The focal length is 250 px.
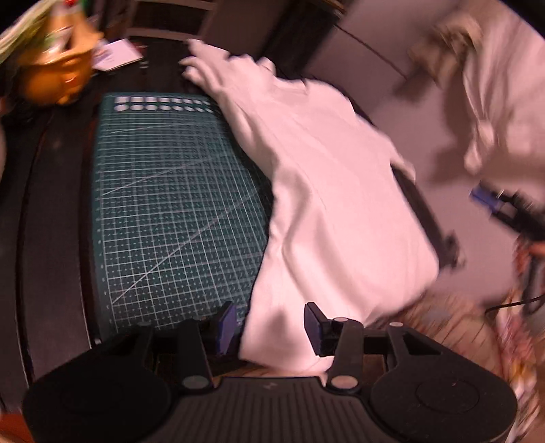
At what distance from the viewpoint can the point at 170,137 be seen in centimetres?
23.2

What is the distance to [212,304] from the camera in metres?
0.18

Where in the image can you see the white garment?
[320, 190]

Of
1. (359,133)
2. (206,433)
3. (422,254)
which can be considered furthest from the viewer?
(359,133)

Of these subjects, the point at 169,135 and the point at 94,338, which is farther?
the point at 169,135

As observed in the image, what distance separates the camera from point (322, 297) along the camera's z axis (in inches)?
8.64

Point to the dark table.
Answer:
(44,222)

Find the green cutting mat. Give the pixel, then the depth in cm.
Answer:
[170, 204], 20.1 cm

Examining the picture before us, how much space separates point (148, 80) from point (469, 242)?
1282 mm

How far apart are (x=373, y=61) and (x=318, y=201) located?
119.4 cm

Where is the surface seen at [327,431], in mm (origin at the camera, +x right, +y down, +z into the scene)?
(11, 37, 40)

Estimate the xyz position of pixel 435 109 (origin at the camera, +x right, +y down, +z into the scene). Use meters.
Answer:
(0.849, -0.710, 0.949)

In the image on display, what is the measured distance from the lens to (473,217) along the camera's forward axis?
0.87m

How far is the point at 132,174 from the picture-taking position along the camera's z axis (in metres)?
0.19

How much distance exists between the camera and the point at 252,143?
0.784 ft

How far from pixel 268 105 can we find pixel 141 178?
231 mm

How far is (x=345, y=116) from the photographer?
44.3 cm

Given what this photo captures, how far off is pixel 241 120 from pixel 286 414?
26.3 cm

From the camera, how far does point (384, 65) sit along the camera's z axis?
918 millimetres

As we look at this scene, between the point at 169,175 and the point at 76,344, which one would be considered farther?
the point at 169,175
